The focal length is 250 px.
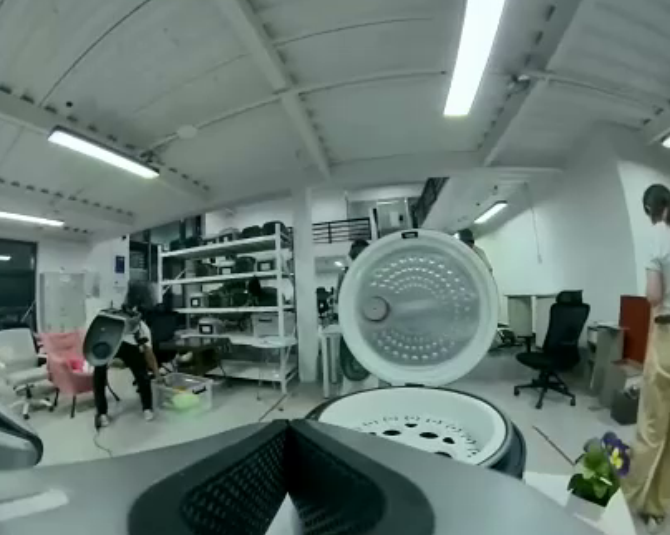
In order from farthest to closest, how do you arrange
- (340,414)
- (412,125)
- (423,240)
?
(412,125) → (423,240) → (340,414)

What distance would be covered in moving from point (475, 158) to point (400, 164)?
0.97m

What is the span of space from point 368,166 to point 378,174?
17.2 cm

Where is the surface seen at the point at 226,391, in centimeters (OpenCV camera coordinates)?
(-125.1, 145.5, 252.4)

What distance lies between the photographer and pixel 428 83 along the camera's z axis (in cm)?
195.8

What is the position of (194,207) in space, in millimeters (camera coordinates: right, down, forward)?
(-2293, -1053, 3759)

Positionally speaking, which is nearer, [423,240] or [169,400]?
[423,240]

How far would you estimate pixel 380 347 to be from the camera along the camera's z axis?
1.420 ft

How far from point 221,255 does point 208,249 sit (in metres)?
0.32

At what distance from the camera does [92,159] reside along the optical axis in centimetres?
204.3

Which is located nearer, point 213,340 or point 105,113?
point 105,113

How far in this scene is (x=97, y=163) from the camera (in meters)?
2.14

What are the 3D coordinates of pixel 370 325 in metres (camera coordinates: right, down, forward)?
(0.066, 0.103, 0.446)

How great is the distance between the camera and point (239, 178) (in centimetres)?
340.5

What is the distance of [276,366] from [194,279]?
1.65 m

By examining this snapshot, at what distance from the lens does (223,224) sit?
15.776ft

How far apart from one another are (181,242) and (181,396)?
7.504 ft

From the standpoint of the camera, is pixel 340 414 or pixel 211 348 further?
pixel 211 348

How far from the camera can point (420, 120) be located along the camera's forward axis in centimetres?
248.8

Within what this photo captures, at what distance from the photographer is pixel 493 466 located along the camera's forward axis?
0.18m

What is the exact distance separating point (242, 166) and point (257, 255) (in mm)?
1223

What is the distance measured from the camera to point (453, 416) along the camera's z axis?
1.046ft

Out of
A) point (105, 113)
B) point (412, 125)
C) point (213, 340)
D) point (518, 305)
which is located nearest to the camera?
point (105, 113)
